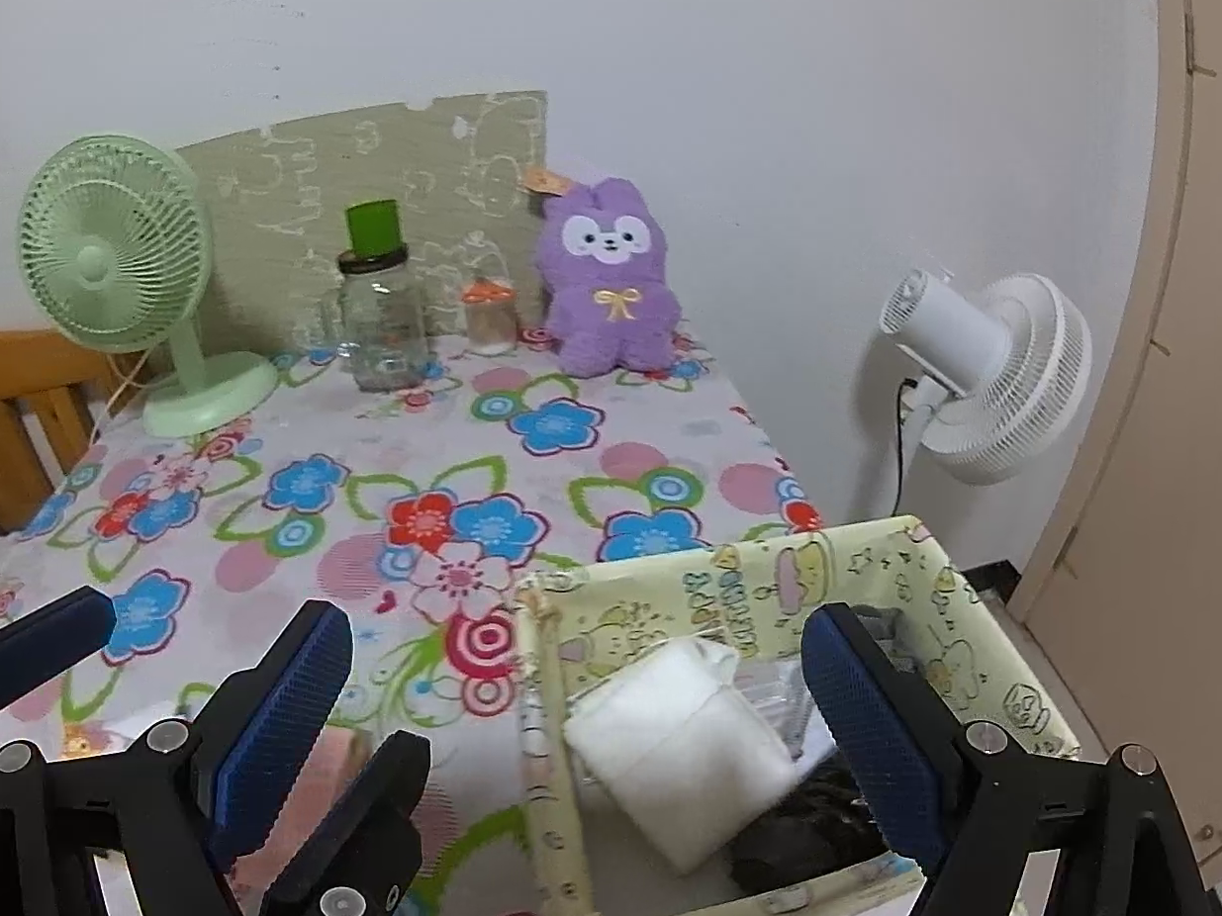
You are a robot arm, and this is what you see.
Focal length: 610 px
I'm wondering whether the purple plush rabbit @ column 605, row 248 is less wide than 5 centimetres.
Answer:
No.
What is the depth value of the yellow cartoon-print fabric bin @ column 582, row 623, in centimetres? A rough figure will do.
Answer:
The camera is 26 centimetres from the yellow cartoon-print fabric bin @ column 582, row 623.
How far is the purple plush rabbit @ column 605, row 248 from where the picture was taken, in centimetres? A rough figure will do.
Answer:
Depth: 60 centimetres.
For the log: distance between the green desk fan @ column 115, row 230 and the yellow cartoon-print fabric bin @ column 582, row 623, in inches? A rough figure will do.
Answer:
Just about 20 inches.
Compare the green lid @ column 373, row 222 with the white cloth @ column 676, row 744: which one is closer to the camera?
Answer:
the white cloth
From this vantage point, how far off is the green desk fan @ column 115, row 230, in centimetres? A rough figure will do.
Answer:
The depth is 39 centimetres.
